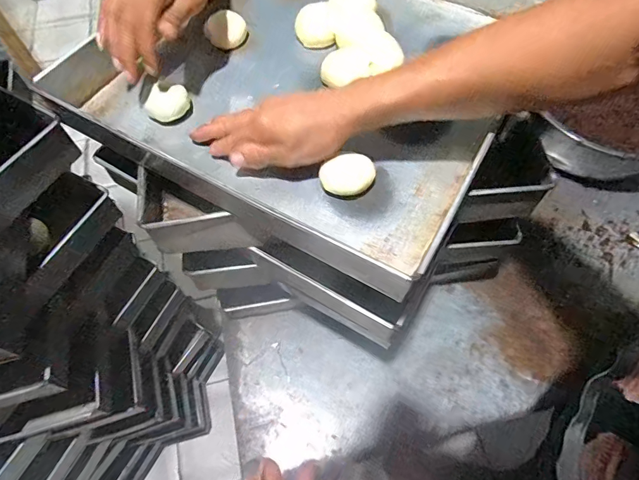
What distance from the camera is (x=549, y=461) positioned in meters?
0.553

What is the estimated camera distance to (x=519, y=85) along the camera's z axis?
33.2 cm

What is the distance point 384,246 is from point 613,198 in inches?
24.80

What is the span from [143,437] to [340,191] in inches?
33.20

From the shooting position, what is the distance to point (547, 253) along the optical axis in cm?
71.8

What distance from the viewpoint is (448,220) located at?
0.338 metres

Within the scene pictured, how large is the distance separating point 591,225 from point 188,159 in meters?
0.713

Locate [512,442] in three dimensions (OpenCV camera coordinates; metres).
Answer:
(0.271, 0.285, 0.571)

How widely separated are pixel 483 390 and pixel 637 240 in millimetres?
409

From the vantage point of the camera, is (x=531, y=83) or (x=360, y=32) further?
(x=360, y=32)

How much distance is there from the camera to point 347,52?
0.503 meters

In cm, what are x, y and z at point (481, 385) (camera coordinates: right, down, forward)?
(24.4, 22.0, 61.4)

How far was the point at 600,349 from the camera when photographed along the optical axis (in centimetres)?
62.4

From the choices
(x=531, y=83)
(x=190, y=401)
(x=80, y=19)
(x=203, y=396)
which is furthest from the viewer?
(x=80, y=19)

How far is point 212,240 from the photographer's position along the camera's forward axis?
45.3 cm

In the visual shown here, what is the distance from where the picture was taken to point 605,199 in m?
0.774

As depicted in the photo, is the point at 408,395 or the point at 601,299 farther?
the point at 601,299

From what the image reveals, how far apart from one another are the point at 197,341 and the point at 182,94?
0.743m

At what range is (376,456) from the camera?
1.836 feet

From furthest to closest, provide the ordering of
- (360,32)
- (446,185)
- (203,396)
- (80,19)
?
(80,19) → (203,396) → (360,32) → (446,185)

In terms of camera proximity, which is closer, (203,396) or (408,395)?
(408,395)

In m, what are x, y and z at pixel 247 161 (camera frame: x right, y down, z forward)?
(-0.073, -0.079, 0.410)

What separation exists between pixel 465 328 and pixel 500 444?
16.9 centimetres
